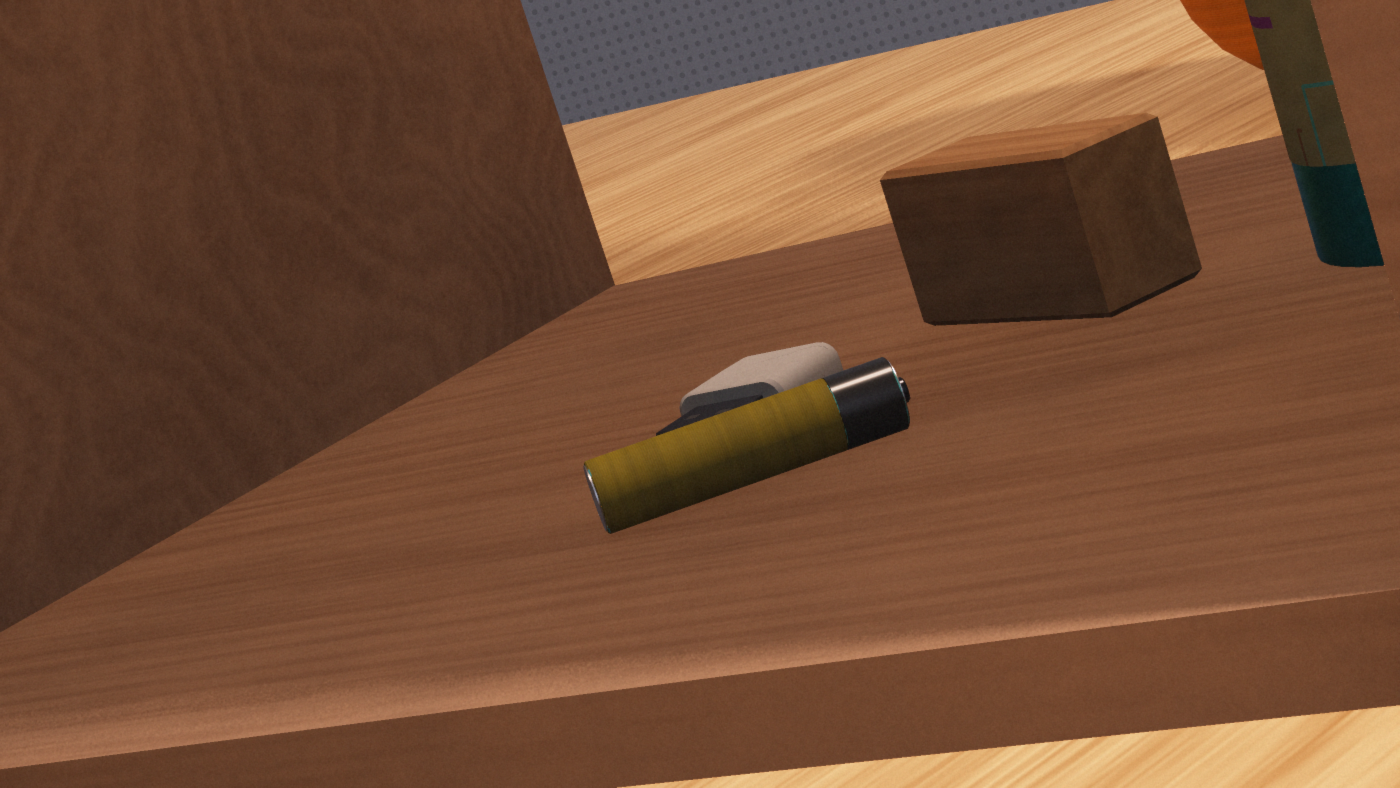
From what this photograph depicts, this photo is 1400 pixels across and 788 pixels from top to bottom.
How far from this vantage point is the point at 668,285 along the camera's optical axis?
59.3 centimetres

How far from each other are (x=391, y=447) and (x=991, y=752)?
9.23 inches

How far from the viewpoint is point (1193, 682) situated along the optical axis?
282mm

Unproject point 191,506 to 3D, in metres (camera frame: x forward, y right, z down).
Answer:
(0.502, -0.088, 0.020)

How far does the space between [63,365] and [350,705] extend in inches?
6.10

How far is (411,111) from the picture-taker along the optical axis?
0.571 meters

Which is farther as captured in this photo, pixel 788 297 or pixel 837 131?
pixel 837 131

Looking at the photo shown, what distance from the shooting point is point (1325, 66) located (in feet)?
1.298

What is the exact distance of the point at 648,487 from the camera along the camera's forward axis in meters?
0.387

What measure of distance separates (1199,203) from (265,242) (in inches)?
6.64

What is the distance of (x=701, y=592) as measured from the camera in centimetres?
34.7

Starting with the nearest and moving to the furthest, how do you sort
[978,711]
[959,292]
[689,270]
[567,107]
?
[978,711] → [959,292] → [689,270] → [567,107]

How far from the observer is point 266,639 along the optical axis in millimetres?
397

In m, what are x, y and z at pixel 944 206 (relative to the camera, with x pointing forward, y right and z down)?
(0.446, 0.038, -0.029)

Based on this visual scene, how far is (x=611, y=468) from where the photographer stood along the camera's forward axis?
0.388 metres

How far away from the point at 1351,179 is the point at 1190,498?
9.7 centimetres

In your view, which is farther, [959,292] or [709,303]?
[709,303]

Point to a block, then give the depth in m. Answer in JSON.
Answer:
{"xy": [1043, 223], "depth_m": 0.428}
